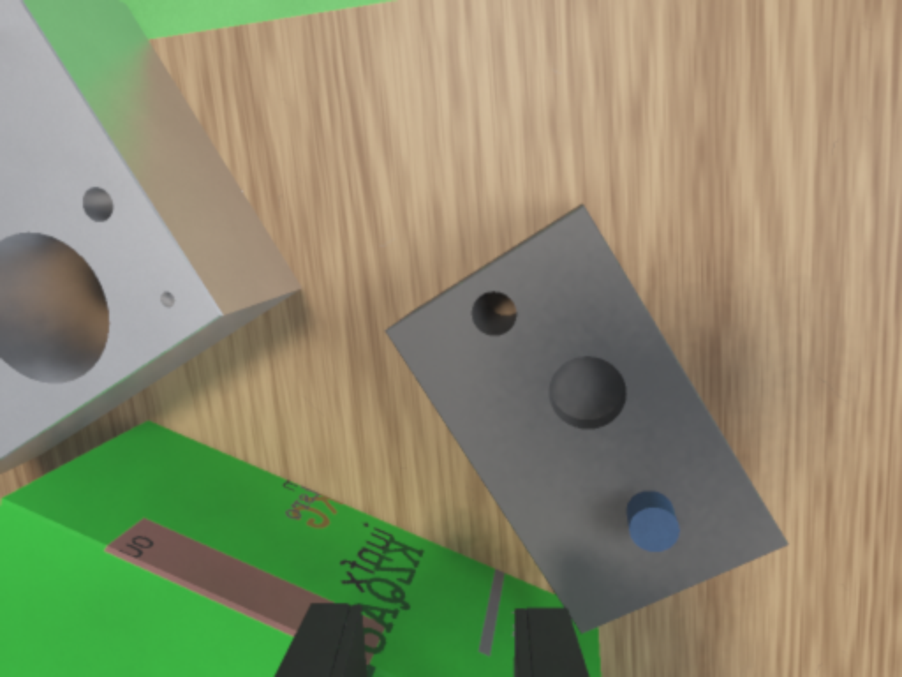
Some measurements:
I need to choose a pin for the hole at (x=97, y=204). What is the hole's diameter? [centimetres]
1

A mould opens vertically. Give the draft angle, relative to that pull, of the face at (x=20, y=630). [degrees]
90

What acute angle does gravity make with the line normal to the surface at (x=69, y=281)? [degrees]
90

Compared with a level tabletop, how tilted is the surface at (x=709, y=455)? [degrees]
0

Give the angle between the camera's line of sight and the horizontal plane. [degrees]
74

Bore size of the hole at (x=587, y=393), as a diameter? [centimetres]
2

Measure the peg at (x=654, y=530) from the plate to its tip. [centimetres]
1

